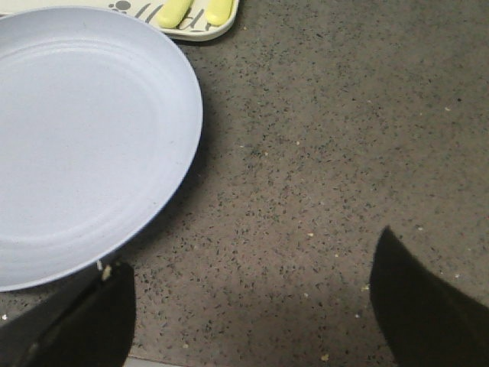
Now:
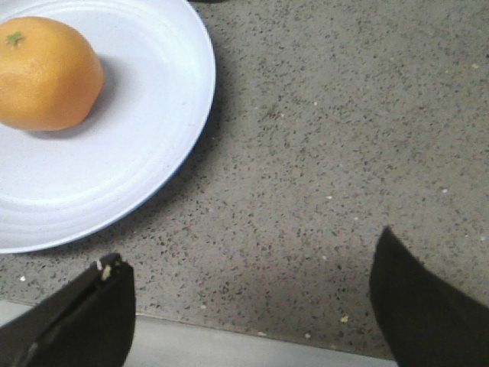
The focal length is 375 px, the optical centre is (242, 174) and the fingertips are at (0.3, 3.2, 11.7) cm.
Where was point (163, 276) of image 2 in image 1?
[146, 314]
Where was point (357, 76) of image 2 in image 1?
[337, 118]
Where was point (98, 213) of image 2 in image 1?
[83, 251]
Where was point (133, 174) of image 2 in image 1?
[120, 211]
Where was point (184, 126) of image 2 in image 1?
[171, 164]
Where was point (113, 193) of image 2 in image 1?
[99, 230]
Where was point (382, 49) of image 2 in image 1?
[360, 92]
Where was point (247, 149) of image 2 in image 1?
[233, 186]
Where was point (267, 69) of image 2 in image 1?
[252, 110]
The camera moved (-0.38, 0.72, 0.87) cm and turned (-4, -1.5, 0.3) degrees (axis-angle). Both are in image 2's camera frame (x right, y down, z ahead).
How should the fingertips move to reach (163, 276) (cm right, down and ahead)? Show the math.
Same point in image 1: (146, 314)
Lens distortion: small
With the camera's turn undone = (146, 314) rotated by (4, 1.5, -0.3) degrees = (159, 285)
Disparity in y = 285 - 276 = 9 px, too small to triangulate
Estimated depth ≈ 22.3 cm
Right of the camera = (x - centre x) × depth / focal length = (163 - 242) × 22.3 / 375 = -4.7 cm
Down from the camera = (y - centre y) × depth / focal length = (276 - 174) × 22.3 / 375 = 6.1 cm
From the fingertips = (right, down, depth) - fingertips = (-4.7, 6.1, 22.3) - (0.3, 3.2, 11.7) = (-5.0, 2.9, 10.6) cm
Between the fingers? no
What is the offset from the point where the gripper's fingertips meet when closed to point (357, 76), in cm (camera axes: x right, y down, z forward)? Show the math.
Same point in image 1: (337, 118)
Lens distortion: small, but the shift is too small to rely on once the turn is undone
Estimated depth ≈ 27.6 cm
Right of the camera = (x - centre x) × depth / focal length = (357 - 242) × 27.6 / 375 = 8.5 cm
Down from the camera = (y - centre y) × depth / focal length = (76 - 174) × 27.6 / 375 = -7.2 cm
From the fingertips = (right, down, depth) - fingertips = (8.5, -7.2, 27.6) - (0.3, 3.2, 11.7) = (8.2, -10.4, 15.9) cm
Between the fingers? no
